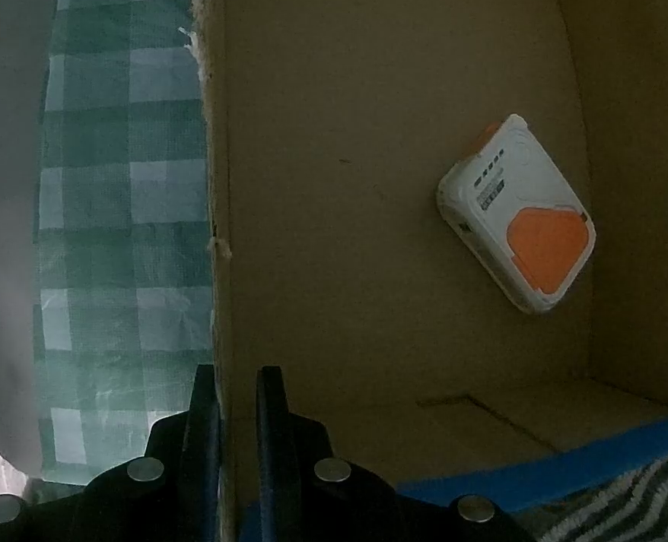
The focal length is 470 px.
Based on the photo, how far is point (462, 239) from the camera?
8.93 inches

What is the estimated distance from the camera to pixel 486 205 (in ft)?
0.687

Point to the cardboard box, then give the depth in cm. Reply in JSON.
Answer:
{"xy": [391, 50], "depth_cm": 22.2}

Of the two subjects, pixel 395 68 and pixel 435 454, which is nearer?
pixel 435 454

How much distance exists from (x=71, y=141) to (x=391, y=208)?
158 millimetres

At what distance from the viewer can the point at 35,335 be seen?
19.2 centimetres

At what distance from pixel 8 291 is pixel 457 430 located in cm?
22.0

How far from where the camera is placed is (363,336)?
0.732 ft

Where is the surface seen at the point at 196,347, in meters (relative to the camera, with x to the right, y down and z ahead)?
(-0.064, 0.037, 0.211)

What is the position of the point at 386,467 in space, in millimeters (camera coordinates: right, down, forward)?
(22, 72, 164)

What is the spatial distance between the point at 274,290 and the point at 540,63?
0.679 feet

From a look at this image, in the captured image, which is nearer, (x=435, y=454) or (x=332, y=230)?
(x=435, y=454)

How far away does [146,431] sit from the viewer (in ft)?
0.681

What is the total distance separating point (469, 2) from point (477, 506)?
0.843 ft

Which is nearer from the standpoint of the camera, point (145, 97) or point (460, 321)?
point (145, 97)

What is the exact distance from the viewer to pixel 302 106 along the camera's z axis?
213 mm

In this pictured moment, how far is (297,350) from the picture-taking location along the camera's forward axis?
8.51 inches

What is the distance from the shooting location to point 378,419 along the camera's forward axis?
0.688ft
